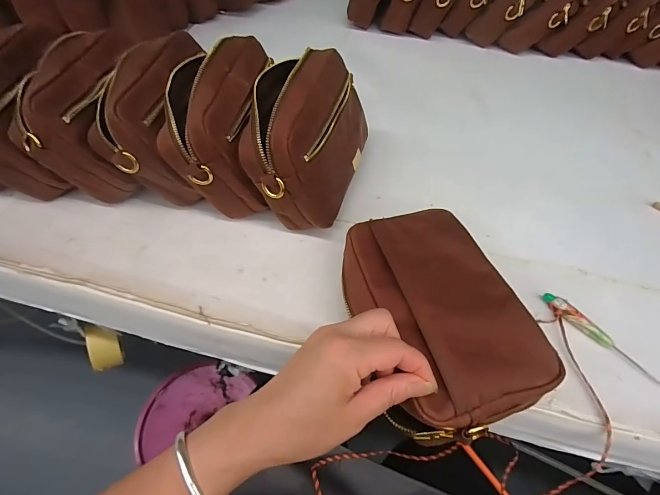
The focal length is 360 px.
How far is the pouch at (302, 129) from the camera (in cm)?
38.9
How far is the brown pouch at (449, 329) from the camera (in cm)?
30.9
